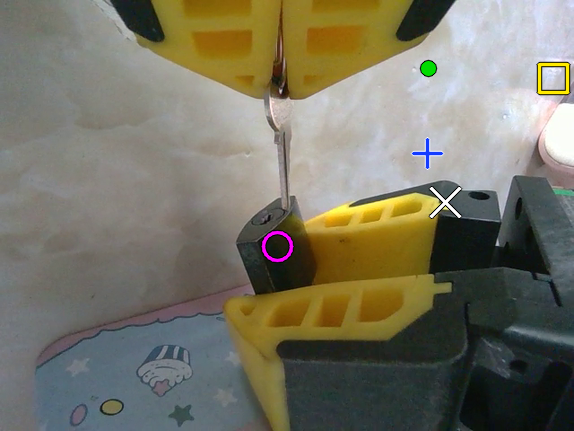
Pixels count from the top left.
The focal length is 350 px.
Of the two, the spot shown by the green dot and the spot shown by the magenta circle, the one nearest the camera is the spot shown by the magenta circle.
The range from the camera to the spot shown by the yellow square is 9.7 inches.
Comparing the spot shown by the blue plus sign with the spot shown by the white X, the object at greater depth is the spot shown by the blue plus sign.
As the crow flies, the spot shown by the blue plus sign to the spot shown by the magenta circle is 5.5 inches.
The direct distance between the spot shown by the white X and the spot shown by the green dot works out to 3.9 inches.
